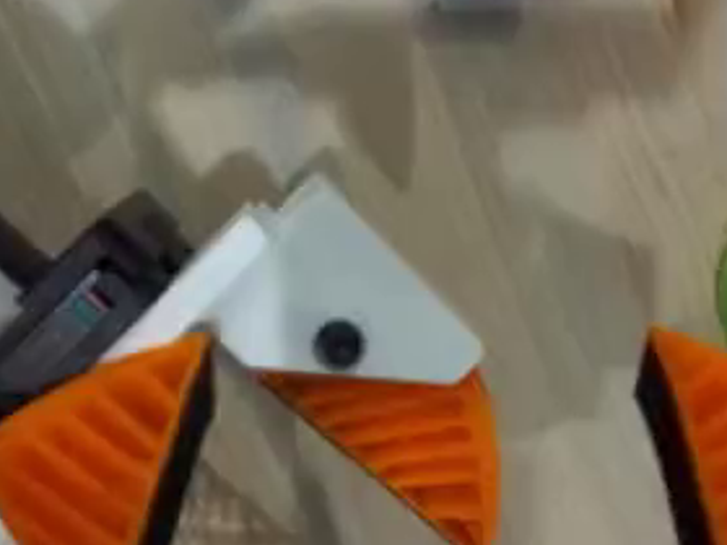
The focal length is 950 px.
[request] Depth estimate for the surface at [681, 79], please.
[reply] About 14.1 inches
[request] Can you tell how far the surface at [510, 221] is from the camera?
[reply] About 14.7 inches
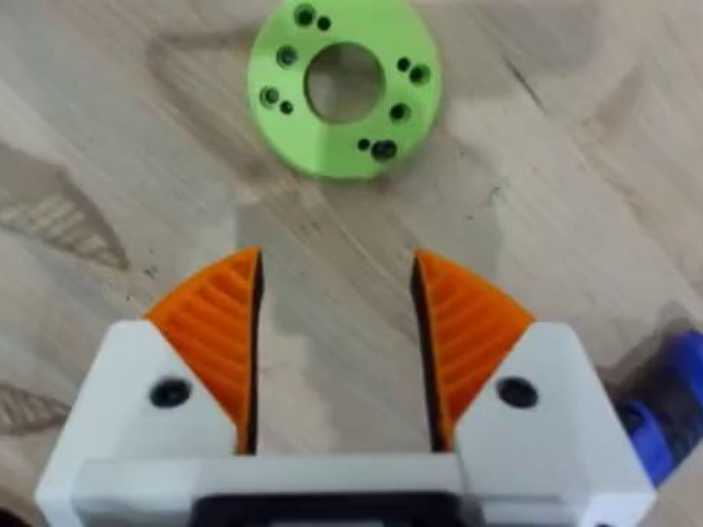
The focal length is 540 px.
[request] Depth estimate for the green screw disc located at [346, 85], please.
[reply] About 10.2 inches
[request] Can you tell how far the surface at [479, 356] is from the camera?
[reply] About 6.2 inches
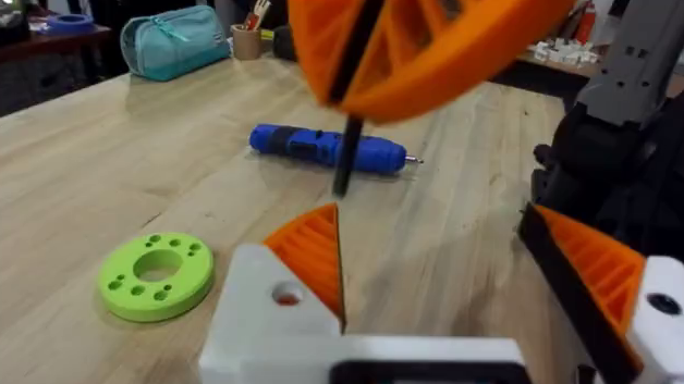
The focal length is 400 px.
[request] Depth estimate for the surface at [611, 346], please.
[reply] About 5.2 inches
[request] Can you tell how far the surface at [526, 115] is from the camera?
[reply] About 30.5 inches
